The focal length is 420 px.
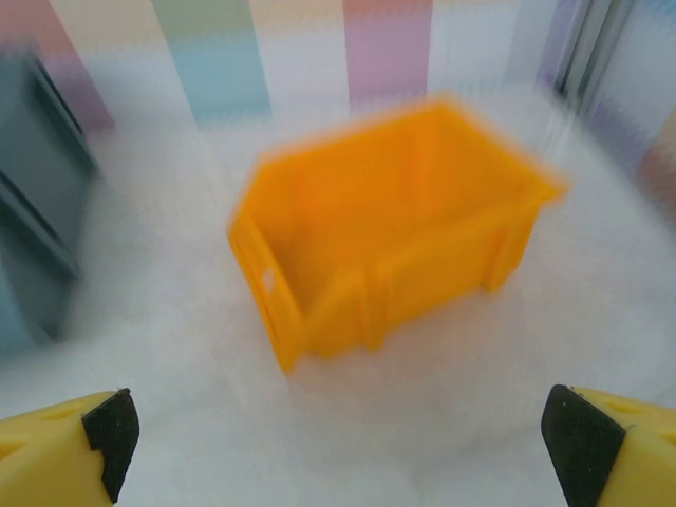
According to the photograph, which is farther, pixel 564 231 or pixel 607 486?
pixel 564 231

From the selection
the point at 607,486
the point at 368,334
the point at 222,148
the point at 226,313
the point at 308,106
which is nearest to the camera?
the point at 607,486

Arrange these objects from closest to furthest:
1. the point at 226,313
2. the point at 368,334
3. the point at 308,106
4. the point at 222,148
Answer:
the point at 368,334 < the point at 226,313 < the point at 222,148 < the point at 308,106

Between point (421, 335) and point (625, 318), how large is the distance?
12.7 centimetres

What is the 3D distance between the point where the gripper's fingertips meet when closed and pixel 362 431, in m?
0.146

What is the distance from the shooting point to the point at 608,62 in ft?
1.395

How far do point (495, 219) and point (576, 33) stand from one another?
345 millimetres

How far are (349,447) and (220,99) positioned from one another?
37.9 cm

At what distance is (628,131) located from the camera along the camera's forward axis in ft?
1.329

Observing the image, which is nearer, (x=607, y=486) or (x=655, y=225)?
(x=607, y=486)

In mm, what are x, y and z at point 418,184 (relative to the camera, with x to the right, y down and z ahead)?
(67, -55, 323)

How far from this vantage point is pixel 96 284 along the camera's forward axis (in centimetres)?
31.0

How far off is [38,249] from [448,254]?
0.875 ft

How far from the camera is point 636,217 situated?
0.309 m

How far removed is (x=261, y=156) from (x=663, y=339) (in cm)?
33.9

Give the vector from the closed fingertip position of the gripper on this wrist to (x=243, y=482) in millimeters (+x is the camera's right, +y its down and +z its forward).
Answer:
(-48, 83, 121)

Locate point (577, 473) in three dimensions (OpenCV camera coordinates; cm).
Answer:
(4.9, 4.3, 8.2)

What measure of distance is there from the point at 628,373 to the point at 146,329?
299 mm

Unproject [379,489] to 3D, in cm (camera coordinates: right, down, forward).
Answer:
(2.3, 11.7, 20.6)

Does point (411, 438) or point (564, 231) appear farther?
point (564, 231)

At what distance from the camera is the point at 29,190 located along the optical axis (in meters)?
0.285

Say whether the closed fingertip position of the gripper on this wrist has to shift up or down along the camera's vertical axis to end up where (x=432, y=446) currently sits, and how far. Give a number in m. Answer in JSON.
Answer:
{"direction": "down", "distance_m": 0.066}

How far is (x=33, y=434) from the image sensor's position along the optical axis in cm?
7.0

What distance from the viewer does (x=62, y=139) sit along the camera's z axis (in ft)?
1.168

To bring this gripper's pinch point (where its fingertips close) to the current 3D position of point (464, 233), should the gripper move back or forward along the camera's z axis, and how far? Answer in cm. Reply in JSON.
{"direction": "forward", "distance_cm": 12.0}

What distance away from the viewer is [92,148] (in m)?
0.436

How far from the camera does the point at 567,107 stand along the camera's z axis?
0.414 m
